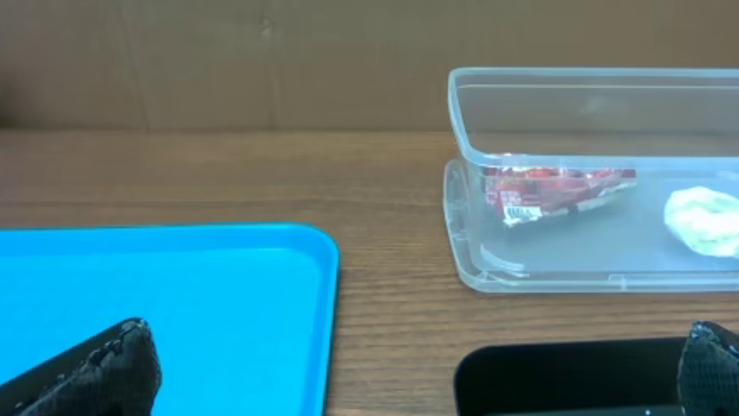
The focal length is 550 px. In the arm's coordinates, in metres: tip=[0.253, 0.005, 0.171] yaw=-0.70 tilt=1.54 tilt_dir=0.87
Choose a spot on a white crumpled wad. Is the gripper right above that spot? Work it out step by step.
White crumpled wad: at (721, 222)
Where the gripper would land: below the picture
Offset right in the picture ≈ 0.207 m
Offset up in the picture ≈ 0.243 m
Picture right, in the arm's axes = (cos(yaw), sin(yaw)) = (cos(-0.70), sin(-0.70)) = (0.765, -0.644)
Picture up, in the arm's axes = (-sin(yaw), cos(yaw)) = (0.644, 0.765)
Move = offset right × picture right + offset up × picture up = 0.207 × (0.765, -0.644) + 0.243 × (0.644, 0.765) = (0.315, 0.053) m
Target = tip + move = (0.253, 0.005) + (0.315, 0.053) = (0.568, 0.058) m
Distance to move = √(0.315² + 0.053²) = 0.319 m
Lined up (within 0.02 m)? 0.319 ≥ 0.02, so no
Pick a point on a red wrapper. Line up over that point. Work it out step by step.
Red wrapper: at (558, 190)
Where the gripper would land: below the picture
Offset right in the picture ≈ 0.090 m
Offset up in the picture ≈ 0.233 m
Picture right, in the arm's axes = (cos(yaw), sin(yaw)) = (cos(-0.70), sin(-0.70)) = (0.765, -0.644)
Picture up, in the arm's axes = (-sin(yaw), cos(yaw)) = (0.644, 0.765)
Move = offset right × picture right + offset up × picture up = 0.090 × (0.765, -0.644) + 0.233 × (0.644, 0.765) = (0.219, 0.120) m
Target = tip + move = (0.253, 0.005) + (0.219, 0.120) = (0.472, 0.125) m
Distance to move = √(0.219² + 0.120²) = 0.250 m
Lined up already (within 0.02 m)? 0.250 ≥ 0.02, so no
